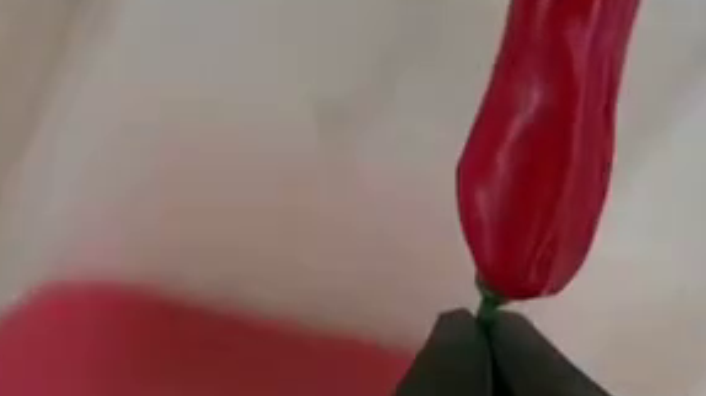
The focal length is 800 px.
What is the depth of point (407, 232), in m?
0.152
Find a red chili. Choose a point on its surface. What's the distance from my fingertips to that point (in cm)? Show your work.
Where the fingertips would meet: pixel (487, 356), depth ≈ 10.9 cm
Red chili: pixel (535, 163), depth ≈ 10.0 cm
Ahead = object depth - fingertip depth = 10.0 - 10.9 = -0.9 cm
Right of the fingertips ≈ 0.5 cm
Down from the fingertips ≈ -2.6 cm
Distance = √(ahead² + right² + down²) = √((-0.9)² + 0.5² + (-2.6)²) = 2.8 cm
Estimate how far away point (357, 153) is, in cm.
14.4
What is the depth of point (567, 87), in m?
0.098
